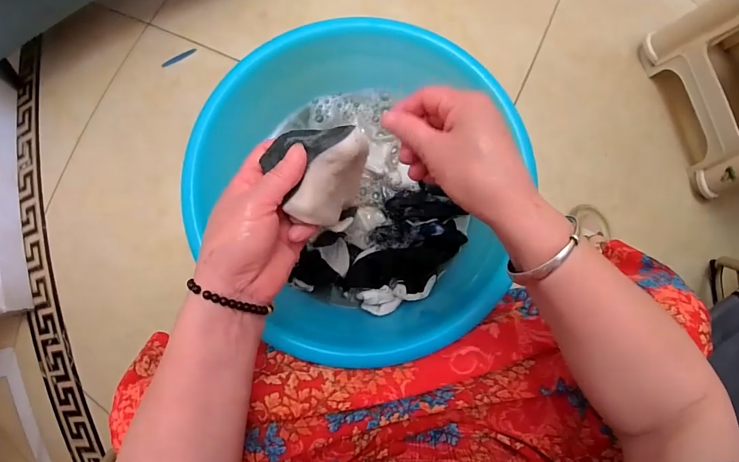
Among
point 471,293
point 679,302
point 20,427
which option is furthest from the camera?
point 20,427

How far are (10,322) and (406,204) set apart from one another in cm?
102.5

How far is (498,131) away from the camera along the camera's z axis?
0.251 m

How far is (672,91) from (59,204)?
4.637 ft

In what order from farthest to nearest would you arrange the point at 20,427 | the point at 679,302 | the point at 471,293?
the point at 20,427 > the point at 471,293 > the point at 679,302

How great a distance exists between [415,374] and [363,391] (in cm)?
5.3

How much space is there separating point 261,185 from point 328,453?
0.300m

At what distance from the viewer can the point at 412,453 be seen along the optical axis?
369 mm

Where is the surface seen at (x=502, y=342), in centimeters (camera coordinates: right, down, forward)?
(12.3, 10.3, 36.4)

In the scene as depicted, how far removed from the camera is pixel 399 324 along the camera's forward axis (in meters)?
0.479

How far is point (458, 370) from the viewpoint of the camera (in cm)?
37.9

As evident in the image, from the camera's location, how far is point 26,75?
79.4 cm

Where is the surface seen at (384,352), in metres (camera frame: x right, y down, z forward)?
(0.015, 0.119, 0.397)

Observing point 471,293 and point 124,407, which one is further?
point 471,293

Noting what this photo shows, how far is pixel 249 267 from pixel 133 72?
0.779m

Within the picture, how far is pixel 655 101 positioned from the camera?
2.459 ft

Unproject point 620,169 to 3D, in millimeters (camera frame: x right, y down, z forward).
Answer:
(516, -120, 740)

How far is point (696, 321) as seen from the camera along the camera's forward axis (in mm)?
263

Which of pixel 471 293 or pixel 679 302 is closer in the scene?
pixel 679 302

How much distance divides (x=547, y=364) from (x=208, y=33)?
863 millimetres

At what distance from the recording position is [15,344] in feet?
2.447

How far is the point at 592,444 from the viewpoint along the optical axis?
1.017ft
